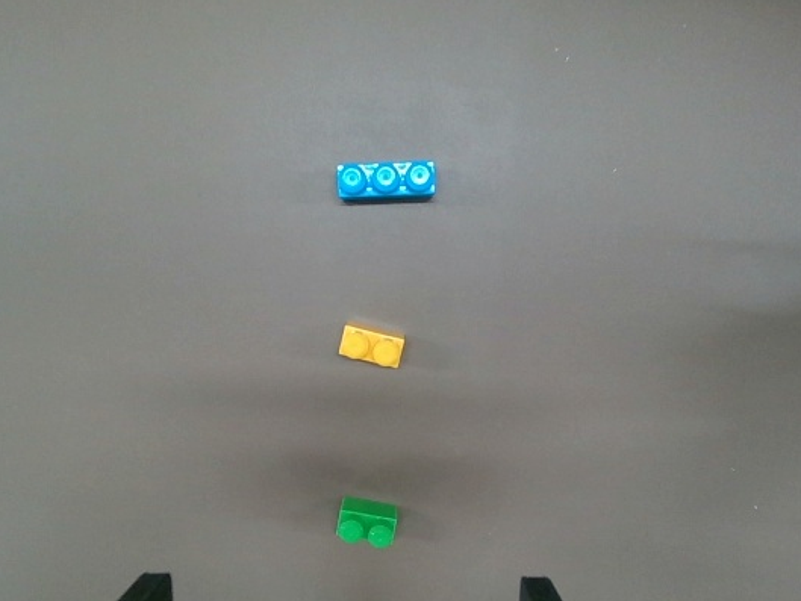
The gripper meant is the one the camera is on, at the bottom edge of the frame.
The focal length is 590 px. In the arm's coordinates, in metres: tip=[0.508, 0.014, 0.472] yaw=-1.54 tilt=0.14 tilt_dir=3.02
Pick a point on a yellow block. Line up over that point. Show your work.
Yellow block: pixel (362, 344)
Spot straight below the gripper: (386, 323)
Error right in the image ≈ -0.023 m
Error up in the image ≈ -0.015 m
Image right, in the arm's axes = (cos(yaw), sin(yaw)) = (cos(-1.54), sin(-1.54)) = (0.031, -1.000)
Image up, in the arm's axes = (-sin(yaw), cos(yaw)) = (1.000, 0.031)
Move = error right * image right + error up * image up = -0.023 * (0.031, -1.000) + (-0.015) * (1.000, 0.031) = (-0.016, 0.023) m
New position = tip + move = (0.508, 0.014) + (-0.016, 0.023) = (0.492, 0.037) m
Length of the move = sqrt((-0.016)^2 + 0.023^2) = 0.028 m
Lined up before the move (within 0.02 m)? 0.028 >= 0.02, so no
